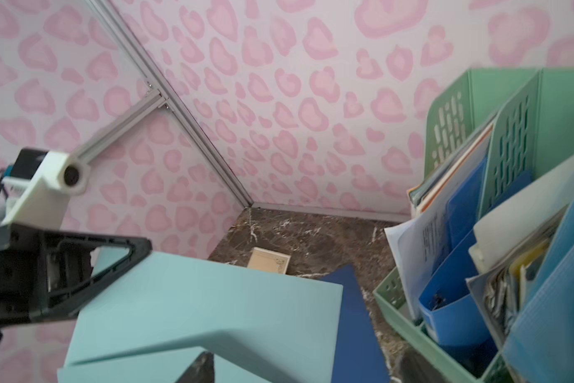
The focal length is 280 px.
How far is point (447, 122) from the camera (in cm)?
37.9
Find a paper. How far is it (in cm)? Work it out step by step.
Pixel: (261, 318)
Edges: (80, 314), (334, 353)
Span in the image = sqrt((334 - 80)**2 + (353 - 314)**2) = 257 px
Actual span ~ 20.9 cm
Depth = focal length * actual span / span in the image = 280 * 20.9 / 257 = 22.8 cm
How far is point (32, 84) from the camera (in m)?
0.558
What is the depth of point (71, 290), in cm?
21.6
